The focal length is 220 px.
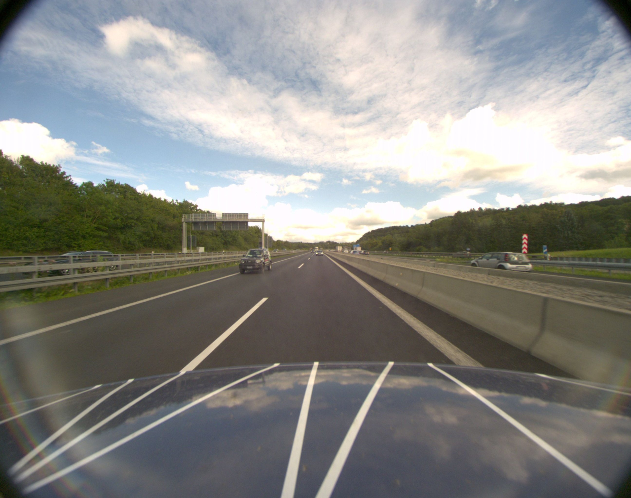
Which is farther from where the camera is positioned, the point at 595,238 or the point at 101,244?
the point at 595,238

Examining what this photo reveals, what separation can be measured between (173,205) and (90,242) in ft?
84.3

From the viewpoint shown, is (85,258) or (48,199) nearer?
(85,258)

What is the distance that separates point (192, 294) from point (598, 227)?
377 feet

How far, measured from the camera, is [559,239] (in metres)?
75.2

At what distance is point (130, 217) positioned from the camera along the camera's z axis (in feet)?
120

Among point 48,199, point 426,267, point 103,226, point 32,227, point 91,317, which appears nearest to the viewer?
point 91,317

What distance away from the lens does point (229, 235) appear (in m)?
73.6

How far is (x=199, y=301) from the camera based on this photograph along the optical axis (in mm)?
7490

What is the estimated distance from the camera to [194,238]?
4954 centimetres

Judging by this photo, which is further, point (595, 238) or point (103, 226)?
point (595, 238)

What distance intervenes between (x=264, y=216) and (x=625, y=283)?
43989mm

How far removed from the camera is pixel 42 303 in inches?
303

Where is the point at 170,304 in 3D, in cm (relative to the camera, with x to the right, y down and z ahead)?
(-480, 172, 724)

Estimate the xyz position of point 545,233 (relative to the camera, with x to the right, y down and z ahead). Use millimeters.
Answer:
(82195, -6545, 79539)

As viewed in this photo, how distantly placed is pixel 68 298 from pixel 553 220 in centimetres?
11736

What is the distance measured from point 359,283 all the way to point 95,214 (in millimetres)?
42640

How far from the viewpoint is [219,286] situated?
10477 mm

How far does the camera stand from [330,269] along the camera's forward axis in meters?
17.4

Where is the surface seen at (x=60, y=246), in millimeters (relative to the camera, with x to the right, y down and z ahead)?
(-30787, -634, 26638)

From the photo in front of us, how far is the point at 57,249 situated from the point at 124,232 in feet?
32.3

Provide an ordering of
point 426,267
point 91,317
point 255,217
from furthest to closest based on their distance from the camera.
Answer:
point 255,217
point 426,267
point 91,317

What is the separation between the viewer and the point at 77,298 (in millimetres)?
8453
